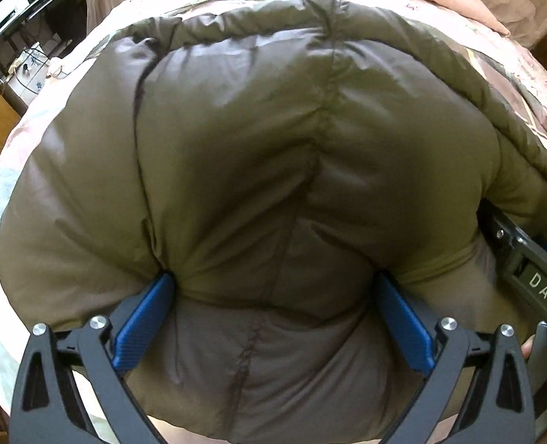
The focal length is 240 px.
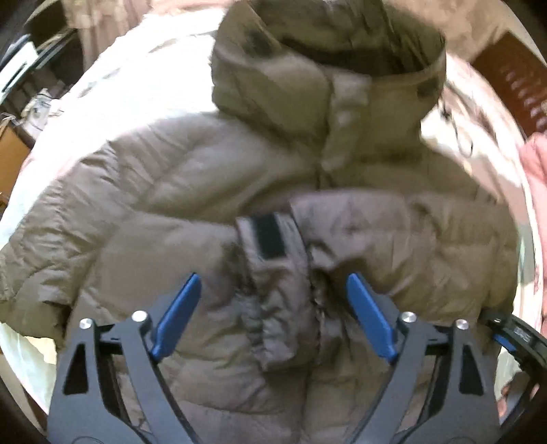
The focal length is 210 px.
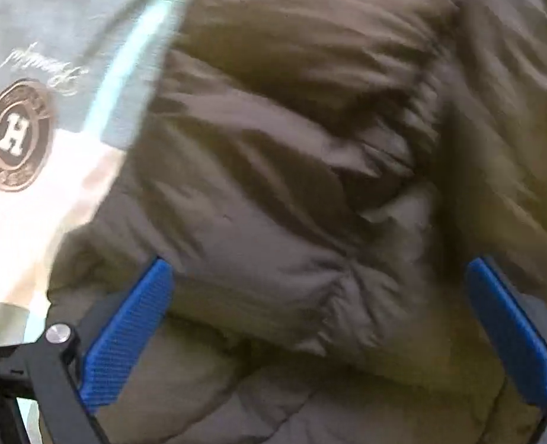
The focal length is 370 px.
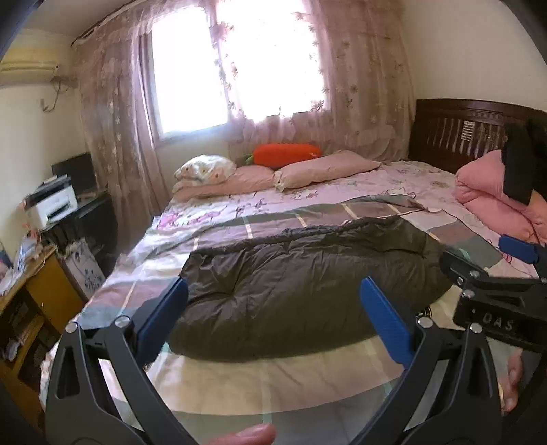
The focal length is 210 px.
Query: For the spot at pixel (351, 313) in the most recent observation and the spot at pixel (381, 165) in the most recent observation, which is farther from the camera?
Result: The spot at pixel (381, 165) in the most recent observation
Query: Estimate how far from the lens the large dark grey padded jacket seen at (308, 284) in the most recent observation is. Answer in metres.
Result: About 0.339m
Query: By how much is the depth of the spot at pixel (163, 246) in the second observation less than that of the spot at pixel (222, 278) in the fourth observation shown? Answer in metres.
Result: 0.223m
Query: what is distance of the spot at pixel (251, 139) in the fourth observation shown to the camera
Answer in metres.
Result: About 1.497m
